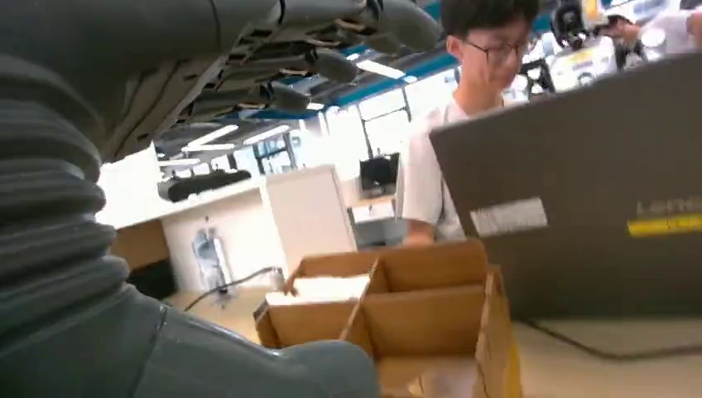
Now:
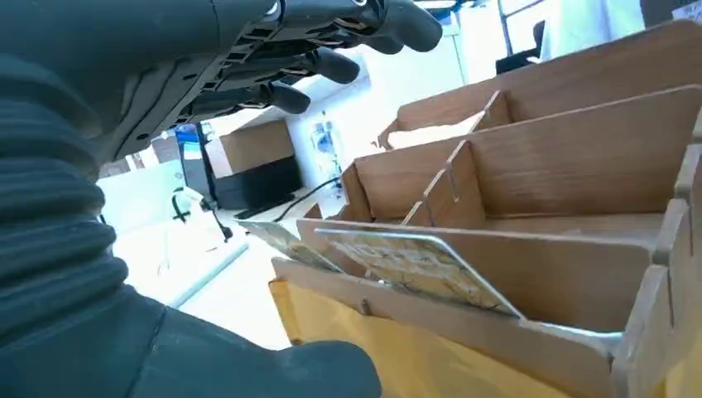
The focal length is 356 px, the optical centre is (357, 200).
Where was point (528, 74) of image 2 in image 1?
[397, 251]
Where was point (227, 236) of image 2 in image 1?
hidden
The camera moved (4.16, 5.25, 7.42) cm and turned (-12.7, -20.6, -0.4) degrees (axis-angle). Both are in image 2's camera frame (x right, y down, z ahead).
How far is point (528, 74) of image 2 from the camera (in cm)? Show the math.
Match in image 1: (397, 251)
Lens distortion: small
Corrected for the turn = (397, 251) rotated by (12.7, 20.6, 0.4) degrees = (538, 173)
Disparity in y = 173 - 74 = 99 px
Pixels from centre = 173 - 200 = -27 px
Depth = (focal length * move down - pixels from centre * move ahead) / disparity = (356 * 5.25 - (-27) * 7.42) / 99 = (1869 - (-200.34)) / 99 = 2069.34 / 99 = 20.9 cm
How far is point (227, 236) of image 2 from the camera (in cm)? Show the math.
Match in image 1: hidden, so can't triangulate
Estimated depth ≈ 53.7 cm
